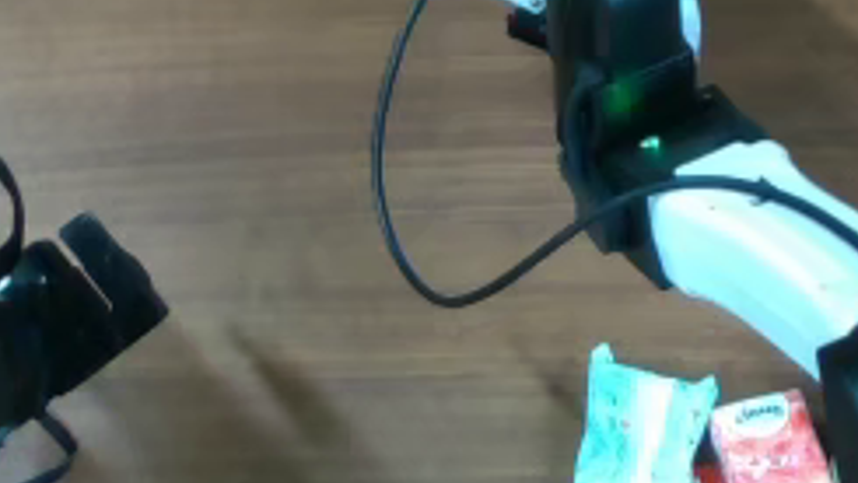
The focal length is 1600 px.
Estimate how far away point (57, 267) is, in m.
0.786
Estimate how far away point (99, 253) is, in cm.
80.3
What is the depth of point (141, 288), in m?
0.806
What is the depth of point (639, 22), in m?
0.713
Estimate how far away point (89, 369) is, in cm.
79.5
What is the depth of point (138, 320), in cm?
80.9
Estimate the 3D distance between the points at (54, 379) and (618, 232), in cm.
28.7
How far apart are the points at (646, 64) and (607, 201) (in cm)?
6.5
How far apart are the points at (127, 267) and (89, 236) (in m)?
0.027
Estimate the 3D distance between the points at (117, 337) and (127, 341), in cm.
1.2
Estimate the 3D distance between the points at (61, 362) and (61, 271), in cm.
4.5
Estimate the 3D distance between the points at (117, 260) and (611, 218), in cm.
25.1
